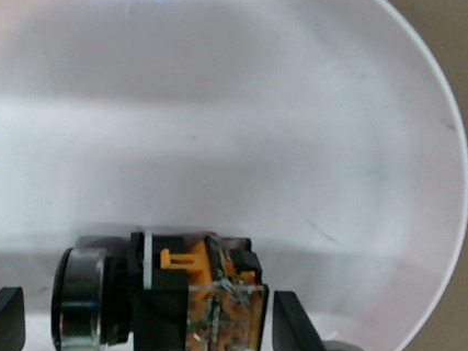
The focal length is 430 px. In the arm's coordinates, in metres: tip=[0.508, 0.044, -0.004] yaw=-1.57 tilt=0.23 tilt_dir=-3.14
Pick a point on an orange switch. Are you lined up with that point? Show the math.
Orange switch: at (156, 304)
Where the gripper would land: (152, 300)
Error right in the picture ≈ 0.003 m
Error up in the picture ≈ 0.023 m
Picture right, in the arm's axes = (cos(yaw), sin(yaw)) = (cos(-1.57), sin(-1.57)) = (0.001, -1.000)
Picture up, in the arm's axes = (-sin(yaw), cos(yaw)) = (1.000, 0.001)
Move = error right × picture right + error up × picture up = 0.003 × (0.001, -1.000) + 0.023 × (1.000, 0.001) = (0.023, -0.003) m
New position = tip + move = (0.508, 0.044) + (0.023, -0.003) = (0.531, 0.041) m
Length of the move = √(0.023² + (-0.003)²) = 0.023 m
Lined up (within 0.02 m)? 0.023 ≥ 0.02, so no
